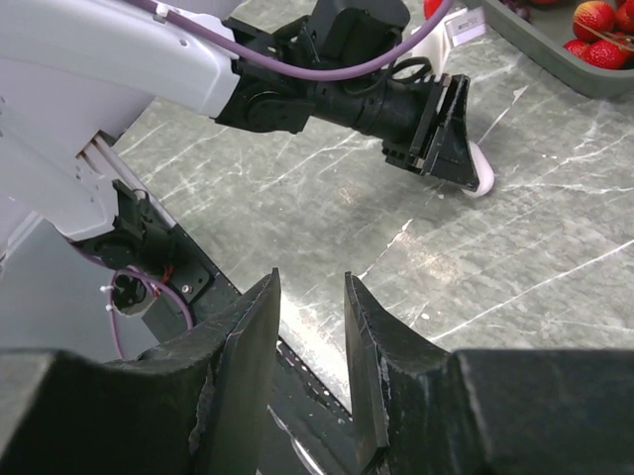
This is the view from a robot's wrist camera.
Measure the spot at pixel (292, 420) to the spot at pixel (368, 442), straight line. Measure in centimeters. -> Around 39.5 centimeters
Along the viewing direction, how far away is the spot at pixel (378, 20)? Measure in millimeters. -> Around 292 millimeters
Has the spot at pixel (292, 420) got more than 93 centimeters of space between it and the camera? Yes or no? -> No
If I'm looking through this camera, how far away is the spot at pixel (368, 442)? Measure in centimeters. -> Around 8.2 centimeters
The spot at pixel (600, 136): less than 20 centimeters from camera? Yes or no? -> No
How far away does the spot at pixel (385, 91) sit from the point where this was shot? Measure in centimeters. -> Around 36.0 centimeters
